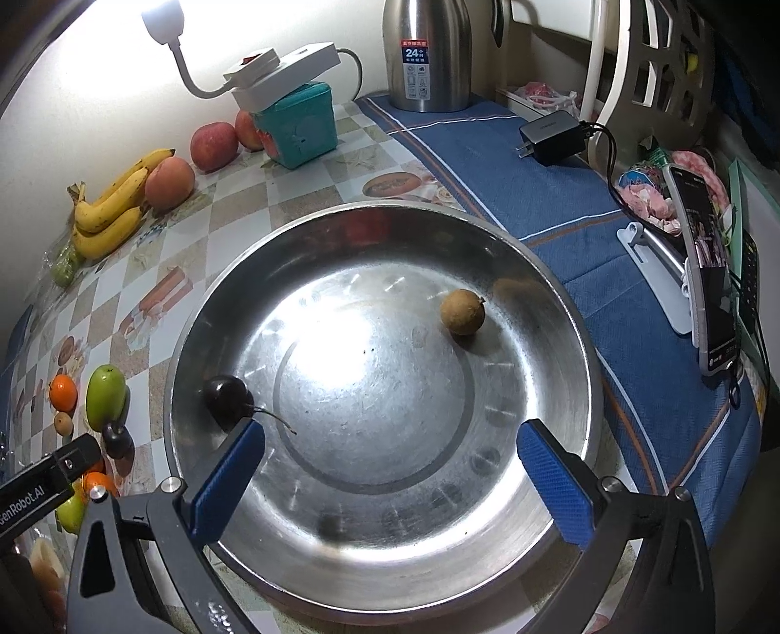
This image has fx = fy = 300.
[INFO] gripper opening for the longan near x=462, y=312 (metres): 0.025
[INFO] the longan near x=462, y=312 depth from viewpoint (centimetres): 15.4
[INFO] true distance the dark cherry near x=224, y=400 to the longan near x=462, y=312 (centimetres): 14.0
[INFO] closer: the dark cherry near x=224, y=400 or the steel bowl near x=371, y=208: dark cherry
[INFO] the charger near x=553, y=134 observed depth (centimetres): 22.3
